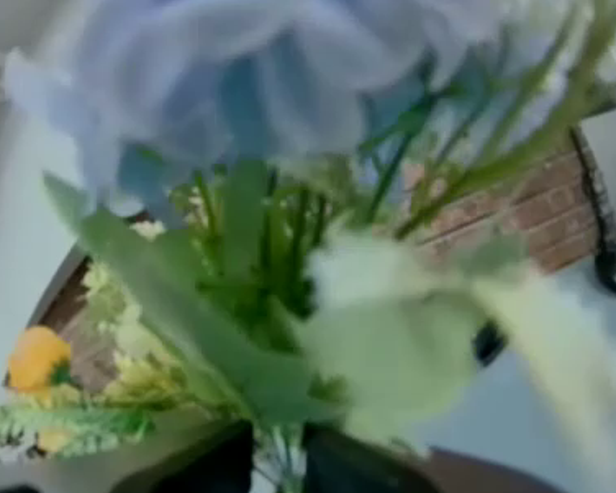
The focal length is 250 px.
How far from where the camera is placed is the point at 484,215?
0.50 metres

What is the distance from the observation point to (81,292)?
83.2 centimetres

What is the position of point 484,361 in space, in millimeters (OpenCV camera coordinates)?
(260, 151, 297)

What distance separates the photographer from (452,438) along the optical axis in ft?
0.68

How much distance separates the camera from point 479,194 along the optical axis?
50.4cm

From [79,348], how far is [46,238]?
618mm

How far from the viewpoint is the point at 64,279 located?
2.573 ft

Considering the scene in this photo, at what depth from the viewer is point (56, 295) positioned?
902 mm

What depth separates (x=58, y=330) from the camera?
3.061 feet

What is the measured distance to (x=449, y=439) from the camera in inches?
8.18

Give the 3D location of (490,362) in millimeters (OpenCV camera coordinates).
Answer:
(275, 155, 299)
